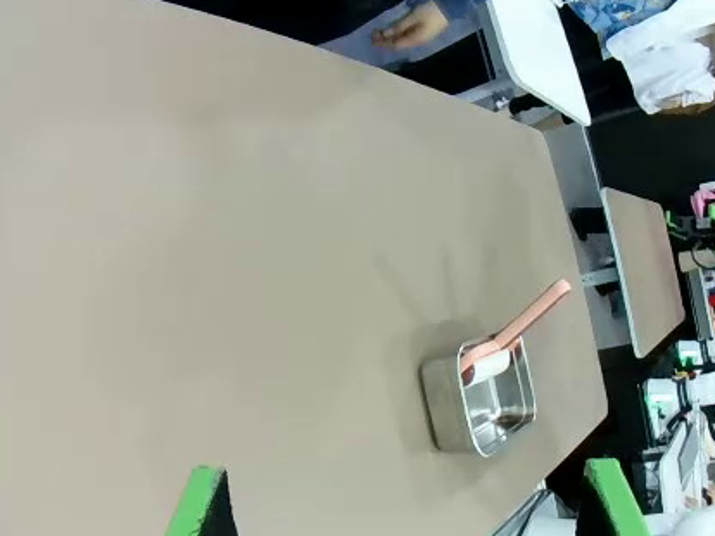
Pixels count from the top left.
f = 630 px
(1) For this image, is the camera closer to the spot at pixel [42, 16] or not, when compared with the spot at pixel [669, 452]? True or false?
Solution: True
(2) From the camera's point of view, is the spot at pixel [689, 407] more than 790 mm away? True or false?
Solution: True
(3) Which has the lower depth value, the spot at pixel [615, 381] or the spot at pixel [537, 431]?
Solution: spot at pixel [537, 431]
